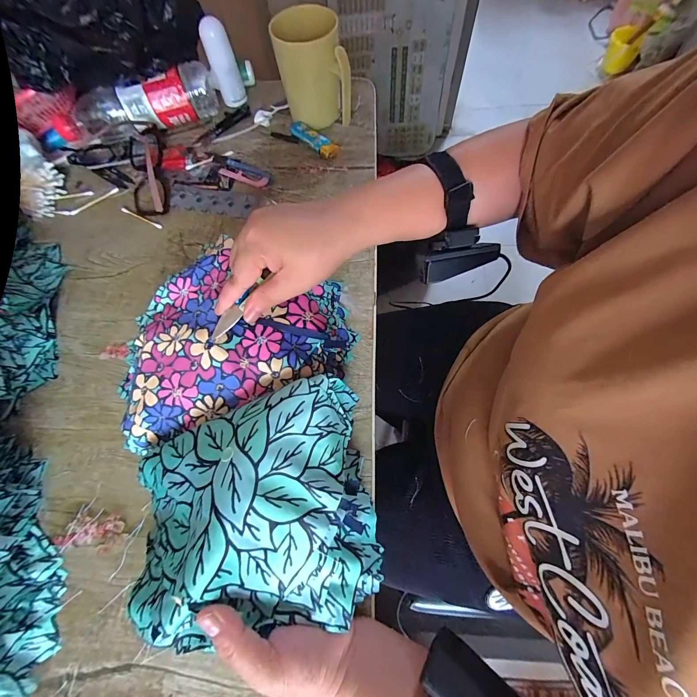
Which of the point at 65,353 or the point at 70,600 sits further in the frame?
the point at 65,353

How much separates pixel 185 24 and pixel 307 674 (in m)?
0.72

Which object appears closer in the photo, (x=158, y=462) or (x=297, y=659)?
(x=297, y=659)

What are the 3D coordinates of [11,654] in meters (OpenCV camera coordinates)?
(-0.269, 0.244, 0.255)

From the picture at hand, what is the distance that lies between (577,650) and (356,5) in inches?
59.68

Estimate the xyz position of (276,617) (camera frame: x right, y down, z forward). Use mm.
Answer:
(-50, 188, 224)

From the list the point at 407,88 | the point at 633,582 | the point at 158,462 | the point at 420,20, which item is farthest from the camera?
the point at 407,88

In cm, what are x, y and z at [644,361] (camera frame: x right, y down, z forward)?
(14.3, 0.6, 15.4)

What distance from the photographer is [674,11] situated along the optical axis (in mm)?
1318

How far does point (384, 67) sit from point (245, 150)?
3.426 feet

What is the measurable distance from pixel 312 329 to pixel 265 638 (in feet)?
0.73

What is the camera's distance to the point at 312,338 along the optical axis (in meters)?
0.28

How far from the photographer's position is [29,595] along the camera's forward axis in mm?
275

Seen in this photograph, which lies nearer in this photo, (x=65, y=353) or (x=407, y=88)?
(x=65, y=353)

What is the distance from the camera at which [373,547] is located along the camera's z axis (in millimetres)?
264

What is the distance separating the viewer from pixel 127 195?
1.441 feet

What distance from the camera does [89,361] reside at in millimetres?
357

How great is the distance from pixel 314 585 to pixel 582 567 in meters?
0.17

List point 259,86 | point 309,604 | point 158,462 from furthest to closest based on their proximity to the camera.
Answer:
point 259,86 → point 158,462 → point 309,604

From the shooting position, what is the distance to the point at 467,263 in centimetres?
29.0

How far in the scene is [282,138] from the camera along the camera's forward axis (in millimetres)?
469

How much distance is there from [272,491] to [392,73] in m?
1.48

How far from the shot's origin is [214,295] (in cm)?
28.9
